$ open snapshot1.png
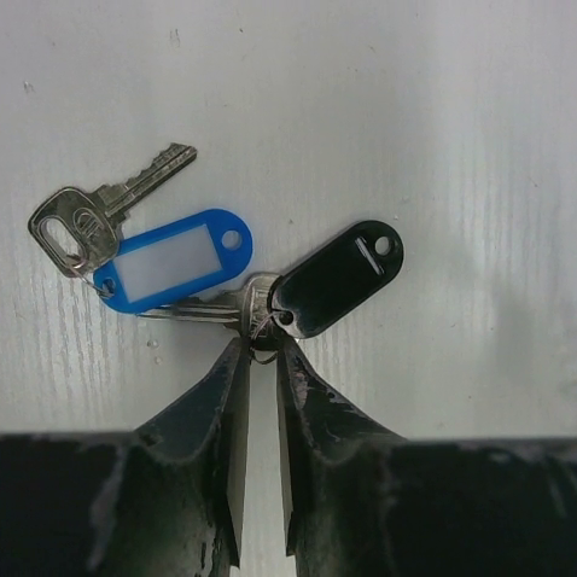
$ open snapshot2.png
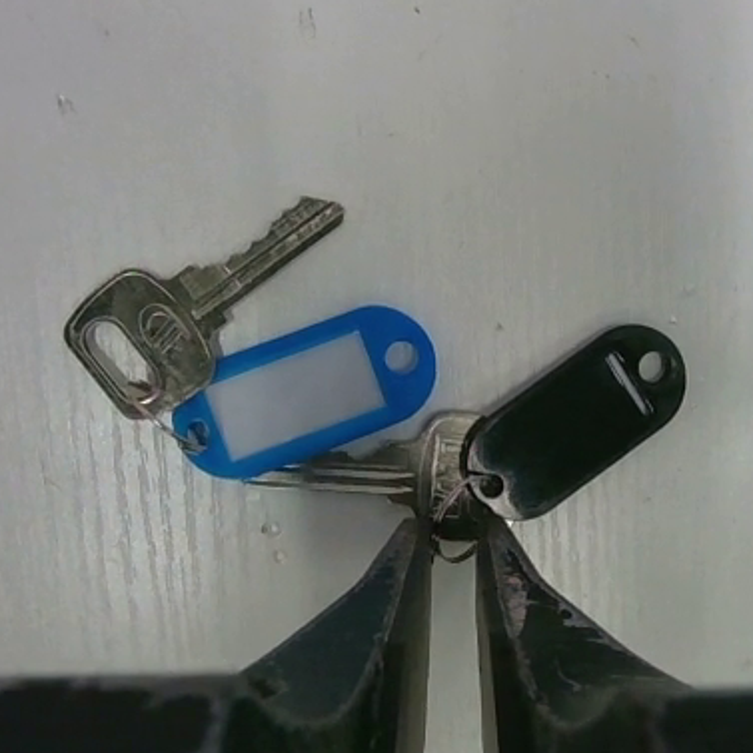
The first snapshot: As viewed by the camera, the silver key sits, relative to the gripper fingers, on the left.
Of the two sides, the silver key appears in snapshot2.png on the left.
